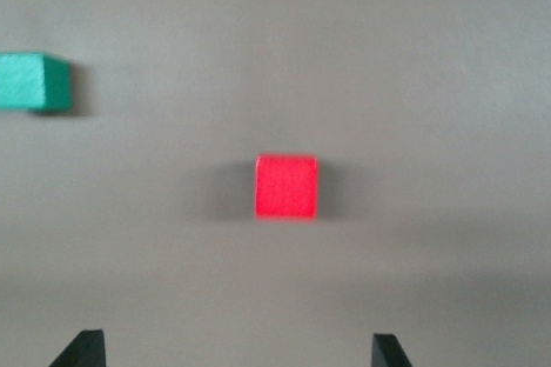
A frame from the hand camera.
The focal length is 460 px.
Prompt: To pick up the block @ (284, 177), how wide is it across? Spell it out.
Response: two inches

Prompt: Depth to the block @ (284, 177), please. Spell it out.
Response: sixteen inches

